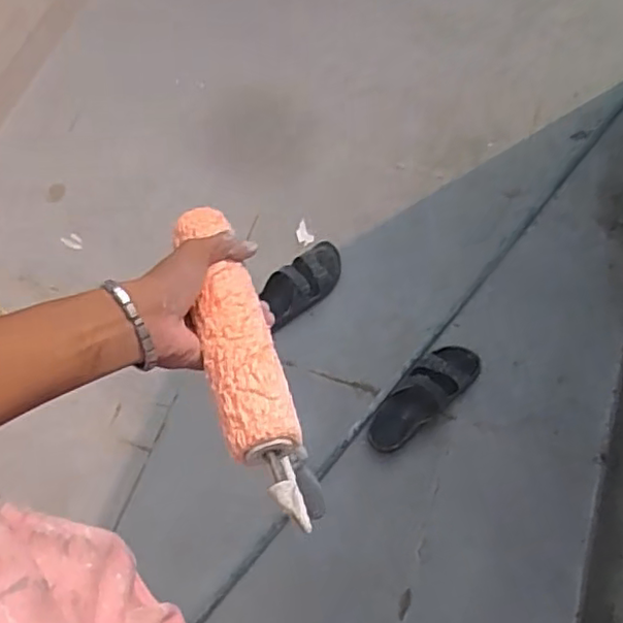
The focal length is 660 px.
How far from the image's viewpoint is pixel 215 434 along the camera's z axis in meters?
1.421

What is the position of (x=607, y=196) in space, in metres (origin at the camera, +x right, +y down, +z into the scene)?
(0.735, -0.286, 1.647)

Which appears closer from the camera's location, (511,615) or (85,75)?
(511,615)

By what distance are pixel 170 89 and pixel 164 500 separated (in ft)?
3.794

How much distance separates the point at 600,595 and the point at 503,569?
0.189 metres

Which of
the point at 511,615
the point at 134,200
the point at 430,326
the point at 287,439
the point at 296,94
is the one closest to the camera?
the point at 287,439

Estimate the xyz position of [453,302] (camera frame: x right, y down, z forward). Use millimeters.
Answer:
(326, -20, 1519)

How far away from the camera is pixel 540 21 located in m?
2.010

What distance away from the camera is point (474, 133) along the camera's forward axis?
1.713m

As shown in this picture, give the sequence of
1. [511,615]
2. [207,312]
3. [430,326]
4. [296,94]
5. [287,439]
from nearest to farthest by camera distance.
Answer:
1. [287,439]
2. [207,312]
3. [511,615]
4. [430,326]
5. [296,94]

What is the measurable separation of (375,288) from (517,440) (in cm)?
45.8

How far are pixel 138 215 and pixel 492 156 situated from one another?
3.021 ft

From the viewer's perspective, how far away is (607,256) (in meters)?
1.574

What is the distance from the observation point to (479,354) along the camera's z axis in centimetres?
146.4

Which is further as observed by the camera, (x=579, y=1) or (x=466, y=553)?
(x=579, y=1)

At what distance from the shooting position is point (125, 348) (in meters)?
0.467

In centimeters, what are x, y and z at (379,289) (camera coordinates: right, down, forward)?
(15.7, -5.2, 154.0)

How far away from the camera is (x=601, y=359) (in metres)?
1.446

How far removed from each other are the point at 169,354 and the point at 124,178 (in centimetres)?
132.2

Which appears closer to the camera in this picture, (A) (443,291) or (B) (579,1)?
(A) (443,291)

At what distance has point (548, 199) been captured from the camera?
165.4 cm

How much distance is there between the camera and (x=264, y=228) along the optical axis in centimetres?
163.5

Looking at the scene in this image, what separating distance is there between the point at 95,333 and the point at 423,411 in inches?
40.21
